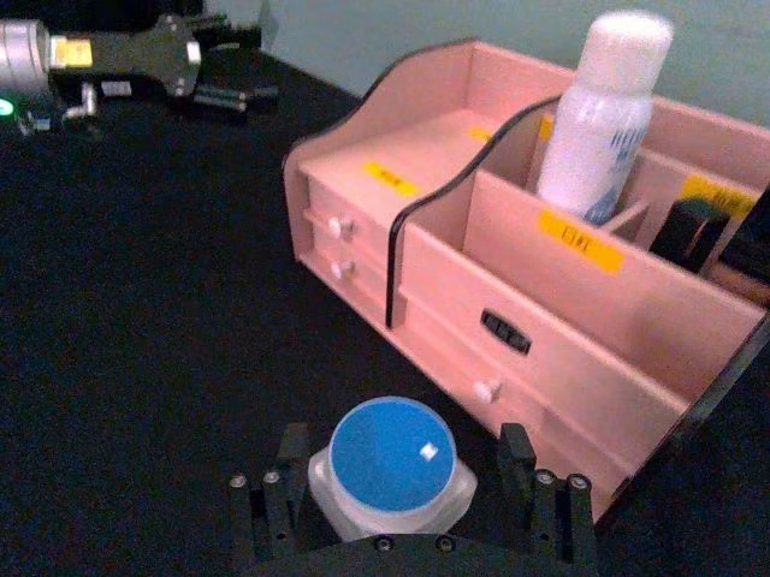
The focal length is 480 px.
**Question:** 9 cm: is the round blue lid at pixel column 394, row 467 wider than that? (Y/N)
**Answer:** N

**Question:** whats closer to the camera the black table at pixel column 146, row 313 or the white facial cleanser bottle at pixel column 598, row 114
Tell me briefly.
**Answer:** Looks like the white facial cleanser bottle.

